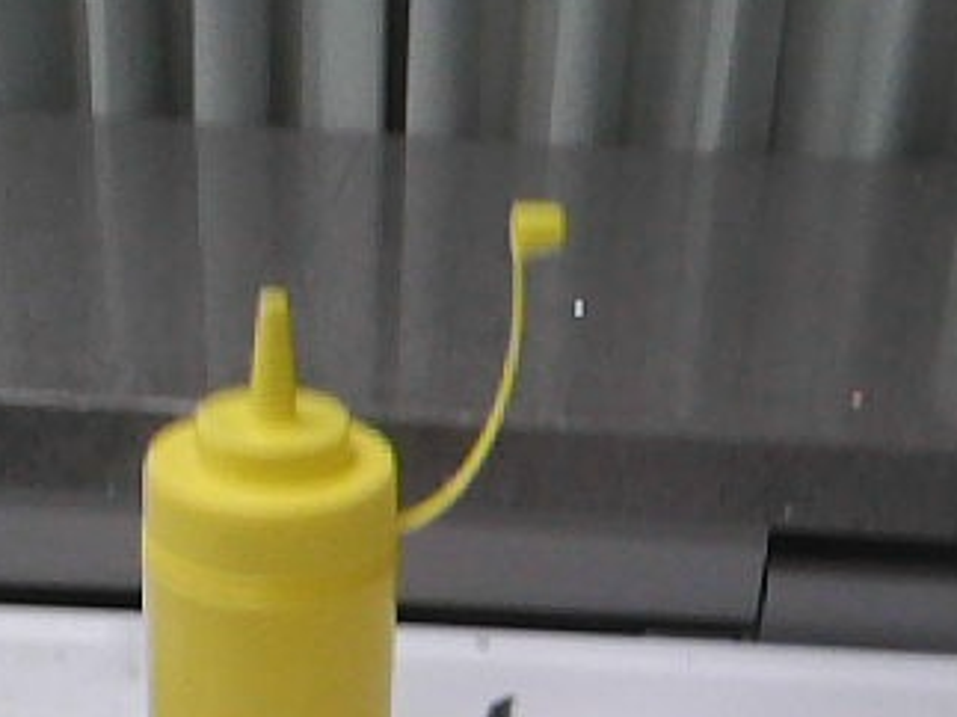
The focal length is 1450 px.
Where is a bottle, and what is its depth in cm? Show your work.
Location: (274, 522)
Edges: (143, 554), (393, 639)
Apparent span = √((393 - 143)² + (639 - 554)²) = 264 px
Physical span ≈ 6.6 cm
Depth = focal length × physical span / apparent span = 1450 × 6.6 / 264 = 36.2 cm
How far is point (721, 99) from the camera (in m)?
1.135
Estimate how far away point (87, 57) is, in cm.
116.7
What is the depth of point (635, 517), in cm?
59.3
